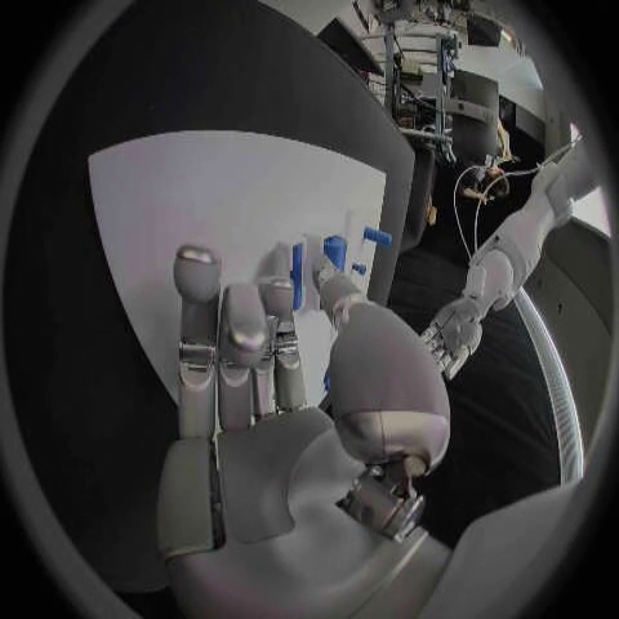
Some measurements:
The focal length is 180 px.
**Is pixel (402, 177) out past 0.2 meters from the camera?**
yep

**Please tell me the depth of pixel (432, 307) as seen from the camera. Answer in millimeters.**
about 1416 millimeters

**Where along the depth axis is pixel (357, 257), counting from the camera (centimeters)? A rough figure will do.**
about 28 centimeters

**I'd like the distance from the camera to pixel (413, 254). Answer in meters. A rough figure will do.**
about 2.18 meters

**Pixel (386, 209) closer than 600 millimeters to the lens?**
yep

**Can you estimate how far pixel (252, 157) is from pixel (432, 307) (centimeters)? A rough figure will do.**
about 184 centimeters

